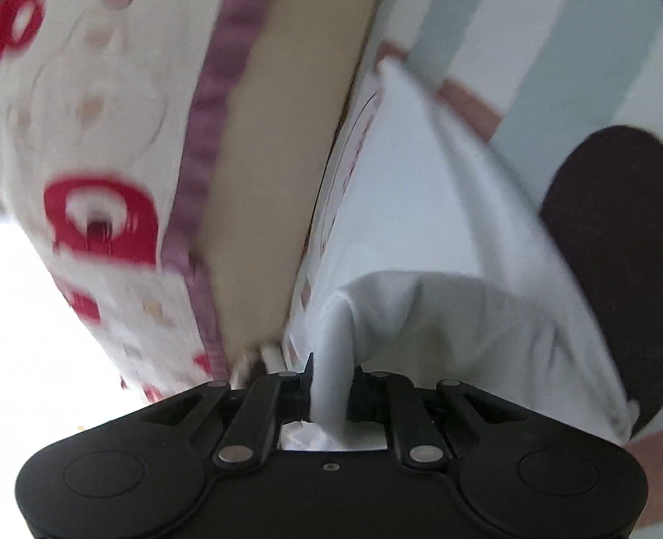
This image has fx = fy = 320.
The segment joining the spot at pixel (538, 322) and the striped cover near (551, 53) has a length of 14 centimeters.
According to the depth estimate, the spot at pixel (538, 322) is 13 centimeters from the camera.
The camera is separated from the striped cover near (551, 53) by 11 centimeters.
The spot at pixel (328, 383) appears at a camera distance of 9 centimeters.
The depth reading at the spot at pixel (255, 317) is 71 centimeters.
